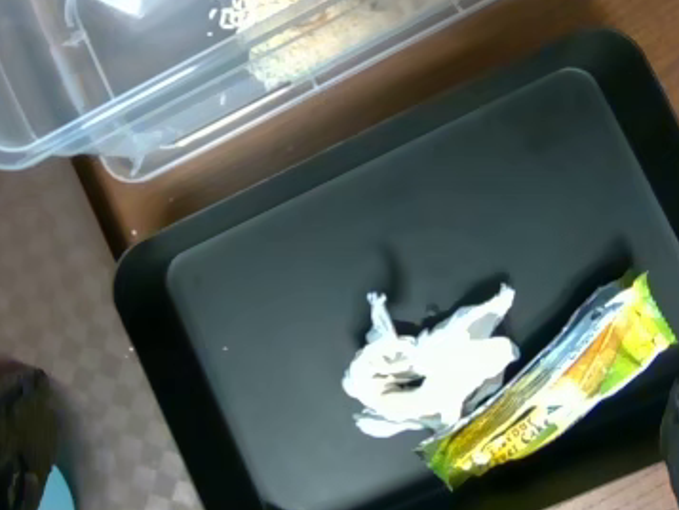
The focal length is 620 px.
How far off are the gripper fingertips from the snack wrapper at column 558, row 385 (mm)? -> Around 221 millimeters.
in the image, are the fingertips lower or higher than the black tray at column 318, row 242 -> Lower.
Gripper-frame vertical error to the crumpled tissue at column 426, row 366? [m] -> Down: 0.126 meters.
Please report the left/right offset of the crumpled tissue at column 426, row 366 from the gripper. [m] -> Right: 0.035 meters.
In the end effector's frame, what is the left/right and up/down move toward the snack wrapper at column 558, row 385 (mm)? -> Right: 95 millimeters, then down: 126 millimeters.
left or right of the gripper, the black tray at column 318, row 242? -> Left.
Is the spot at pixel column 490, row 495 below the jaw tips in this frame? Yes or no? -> Yes.
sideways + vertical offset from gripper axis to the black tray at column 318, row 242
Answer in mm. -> Left: 19 millimeters, then down: 82 millimeters.
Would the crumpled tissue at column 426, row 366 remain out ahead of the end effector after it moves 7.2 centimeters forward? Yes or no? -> Yes.
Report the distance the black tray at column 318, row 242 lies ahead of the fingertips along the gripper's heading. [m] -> Around 0.213 meters.
